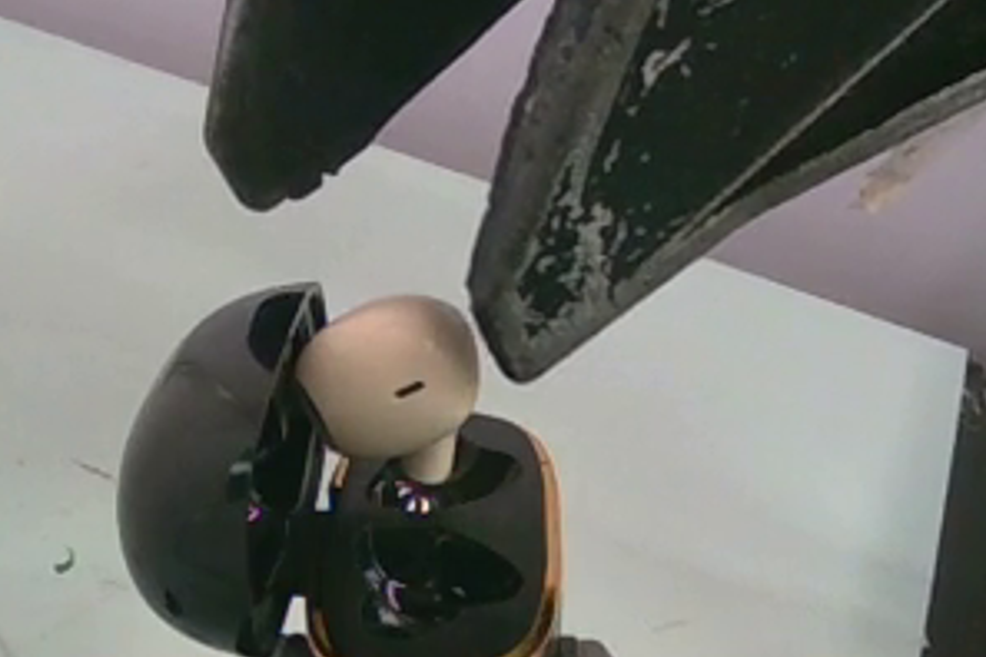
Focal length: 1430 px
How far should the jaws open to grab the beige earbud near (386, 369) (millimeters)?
17 millimeters
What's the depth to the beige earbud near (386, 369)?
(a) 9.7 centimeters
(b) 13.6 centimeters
(b) 13.6 centimeters
